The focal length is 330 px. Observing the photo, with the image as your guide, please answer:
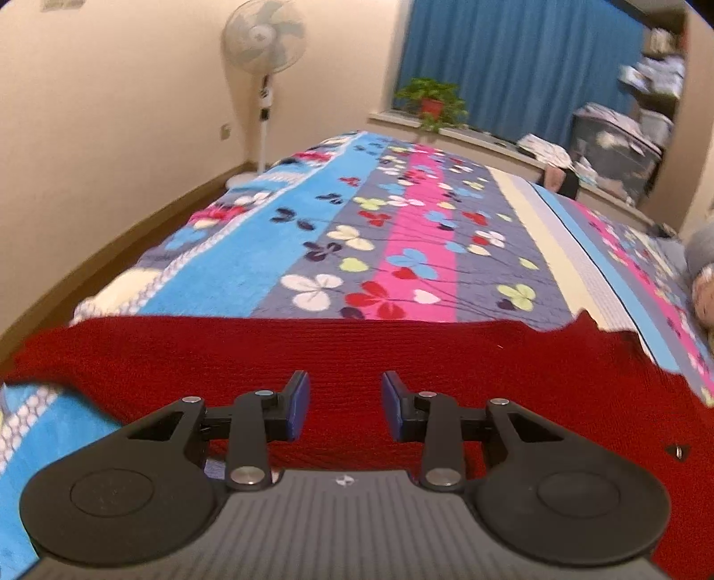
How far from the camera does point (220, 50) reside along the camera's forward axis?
1.243 meters

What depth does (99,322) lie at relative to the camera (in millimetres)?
247

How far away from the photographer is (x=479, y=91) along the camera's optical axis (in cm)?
188.3

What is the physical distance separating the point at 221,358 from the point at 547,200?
120.5cm

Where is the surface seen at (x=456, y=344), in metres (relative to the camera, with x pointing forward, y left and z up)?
(0.312, -0.107, -0.045)

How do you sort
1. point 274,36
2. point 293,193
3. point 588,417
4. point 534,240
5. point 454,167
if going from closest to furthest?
1. point 588,417
2. point 293,193
3. point 534,240
4. point 454,167
5. point 274,36

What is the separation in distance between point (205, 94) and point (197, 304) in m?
1.532

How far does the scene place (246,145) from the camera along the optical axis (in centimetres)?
177.3

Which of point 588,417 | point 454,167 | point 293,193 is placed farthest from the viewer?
point 454,167

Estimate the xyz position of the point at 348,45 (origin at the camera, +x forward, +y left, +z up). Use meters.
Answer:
(1.414, -0.008, 1.366)

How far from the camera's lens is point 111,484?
0.153 feet

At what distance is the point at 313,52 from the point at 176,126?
2.754 ft

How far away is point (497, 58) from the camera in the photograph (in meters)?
1.696

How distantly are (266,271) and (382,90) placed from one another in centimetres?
165.7

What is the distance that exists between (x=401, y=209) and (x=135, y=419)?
56.6 centimetres

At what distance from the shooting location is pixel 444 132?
1.617 m

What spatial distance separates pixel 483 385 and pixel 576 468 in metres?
0.236

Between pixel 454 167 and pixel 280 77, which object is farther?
pixel 280 77

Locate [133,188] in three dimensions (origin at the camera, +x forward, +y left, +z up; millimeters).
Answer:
(1148, 911, 468)

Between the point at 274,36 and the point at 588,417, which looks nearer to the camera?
the point at 588,417

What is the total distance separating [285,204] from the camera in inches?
21.24

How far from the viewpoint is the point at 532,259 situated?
566 mm

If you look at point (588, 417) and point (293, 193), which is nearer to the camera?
point (588, 417)
